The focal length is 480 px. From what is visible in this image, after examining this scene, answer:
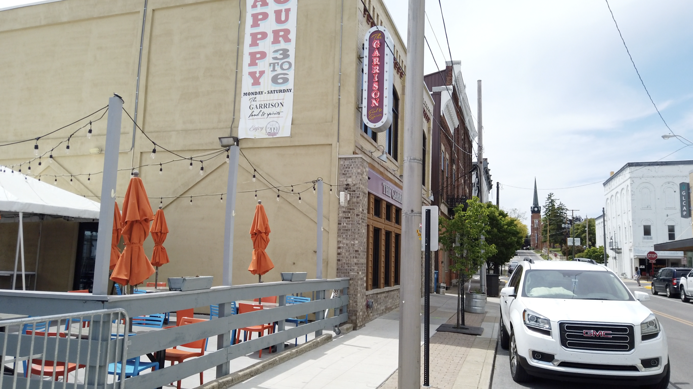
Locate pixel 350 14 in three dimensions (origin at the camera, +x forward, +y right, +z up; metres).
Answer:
(12.66, 0.11, 4.76)

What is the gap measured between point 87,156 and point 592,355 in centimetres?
1443

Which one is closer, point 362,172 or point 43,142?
point 362,172

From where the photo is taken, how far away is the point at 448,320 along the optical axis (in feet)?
46.0

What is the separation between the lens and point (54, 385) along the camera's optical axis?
427 cm

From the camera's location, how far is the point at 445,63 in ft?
98.6

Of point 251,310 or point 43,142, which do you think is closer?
point 251,310

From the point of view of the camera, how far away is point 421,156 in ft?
18.7

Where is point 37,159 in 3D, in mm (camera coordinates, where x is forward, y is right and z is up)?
(15164, -9808, 1097)

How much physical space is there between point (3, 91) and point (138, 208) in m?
12.8

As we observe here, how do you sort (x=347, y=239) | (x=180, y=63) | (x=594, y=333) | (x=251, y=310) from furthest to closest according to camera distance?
1. (x=180, y=63)
2. (x=347, y=239)
3. (x=251, y=310)
4. (x=594, y=333)

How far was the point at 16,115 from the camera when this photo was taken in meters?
15.6

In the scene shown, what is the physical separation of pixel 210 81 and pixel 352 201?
5.59 metres

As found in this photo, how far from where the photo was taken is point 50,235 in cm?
1472

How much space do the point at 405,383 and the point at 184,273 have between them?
9.34m

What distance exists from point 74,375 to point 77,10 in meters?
13.1

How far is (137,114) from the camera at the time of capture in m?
14.2

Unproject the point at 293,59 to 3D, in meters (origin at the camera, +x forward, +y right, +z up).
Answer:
(13.11, -1.46, 3.71)

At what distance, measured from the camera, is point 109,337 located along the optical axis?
4.52m

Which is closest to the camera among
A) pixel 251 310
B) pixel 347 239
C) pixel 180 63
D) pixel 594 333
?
pixel 594 333

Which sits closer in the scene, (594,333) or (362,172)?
(594,333)

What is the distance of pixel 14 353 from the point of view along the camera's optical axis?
479 cm

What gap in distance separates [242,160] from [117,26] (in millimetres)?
6357
